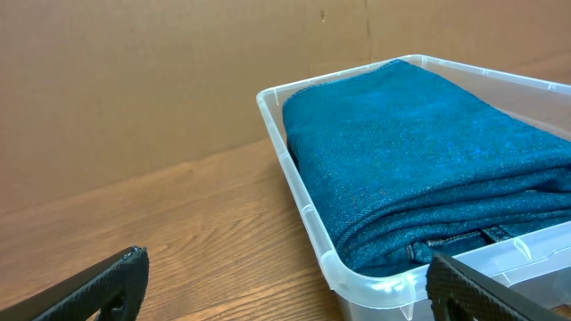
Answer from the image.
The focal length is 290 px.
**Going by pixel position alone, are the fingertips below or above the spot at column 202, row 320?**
above

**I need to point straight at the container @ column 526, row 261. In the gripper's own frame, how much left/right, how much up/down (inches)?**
right by 4.3, down by 1.0

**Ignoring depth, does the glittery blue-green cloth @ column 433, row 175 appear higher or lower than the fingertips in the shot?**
higher

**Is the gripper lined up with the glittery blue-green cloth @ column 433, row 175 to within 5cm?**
no

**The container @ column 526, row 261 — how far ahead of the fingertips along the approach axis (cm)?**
2.7

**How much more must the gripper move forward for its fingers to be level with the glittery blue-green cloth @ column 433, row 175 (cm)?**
11.2

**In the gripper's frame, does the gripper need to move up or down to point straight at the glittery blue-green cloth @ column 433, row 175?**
down

